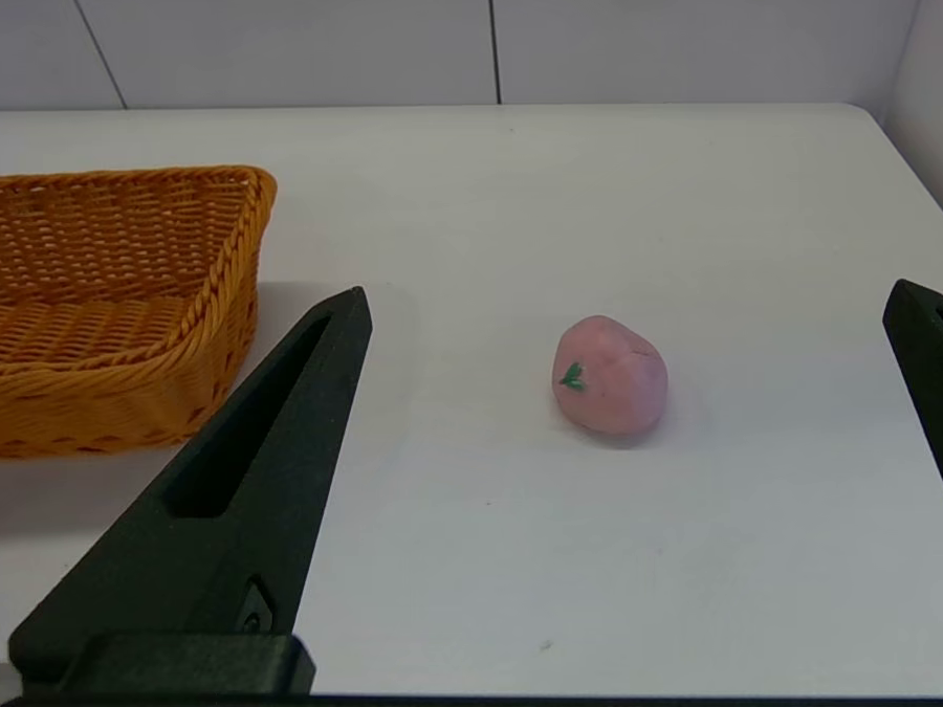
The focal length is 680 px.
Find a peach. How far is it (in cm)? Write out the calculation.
Pixel: (611, 375)
Opposite edges: (555, 353), (665, 408)
Size in the image = sqrt((665 - 555)^2 + (408 - 353)^2) = 123 px
True size ≈ 5.8 cm
Depth = focal length * true size / size in the image = 680 * 5.8 / 123 = 32.1 cm
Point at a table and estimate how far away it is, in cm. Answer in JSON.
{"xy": [626, 560], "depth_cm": 27.6}
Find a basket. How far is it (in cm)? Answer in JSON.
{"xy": [71, 310], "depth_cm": 41.1}
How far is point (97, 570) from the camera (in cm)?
6.8
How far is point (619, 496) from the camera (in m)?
0.301
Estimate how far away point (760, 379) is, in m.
0.358
